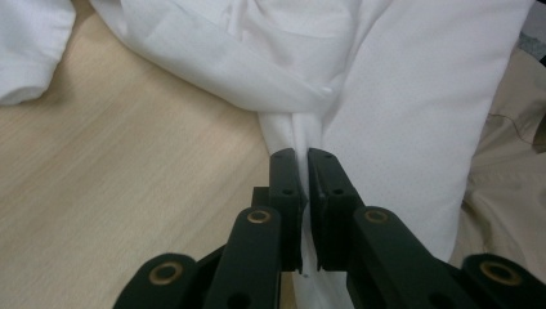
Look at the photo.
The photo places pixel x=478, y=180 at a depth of two hundred forty-two millimetres.
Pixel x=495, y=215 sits two hundred twenty millimetres from the camera.
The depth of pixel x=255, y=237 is sixty-four millimetres.
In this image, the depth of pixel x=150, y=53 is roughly one hundred twenty-seven millimetres.
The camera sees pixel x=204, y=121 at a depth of one hundred twenty-five millimetres.
